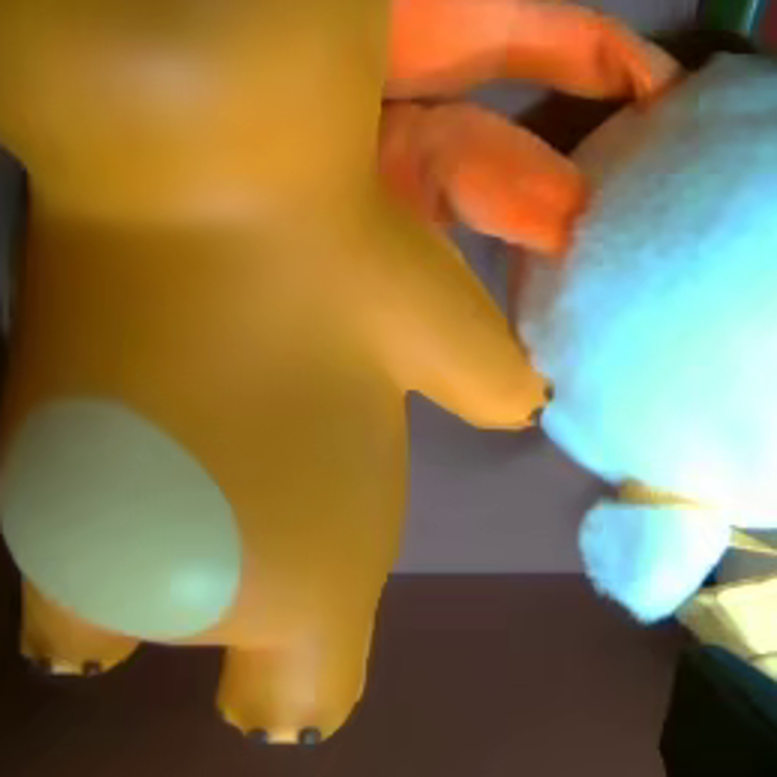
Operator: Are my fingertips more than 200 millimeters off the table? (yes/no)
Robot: no
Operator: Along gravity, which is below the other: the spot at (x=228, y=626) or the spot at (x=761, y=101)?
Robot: the spot at (x=761, y=101)
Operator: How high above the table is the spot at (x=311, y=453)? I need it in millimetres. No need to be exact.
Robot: approximately 66 millimeters
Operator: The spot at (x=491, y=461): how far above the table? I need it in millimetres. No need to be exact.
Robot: approximately 0 millimeters
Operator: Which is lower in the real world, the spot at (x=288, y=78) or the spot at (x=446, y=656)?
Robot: the spot at (x=446, y=656)
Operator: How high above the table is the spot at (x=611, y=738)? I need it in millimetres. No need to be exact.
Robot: approximately 46 millimeters
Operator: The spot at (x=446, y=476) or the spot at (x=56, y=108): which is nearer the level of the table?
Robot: the spot at (x=446, y=476)
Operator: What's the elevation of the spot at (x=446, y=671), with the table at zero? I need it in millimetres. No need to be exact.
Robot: approximately 29 millimeters
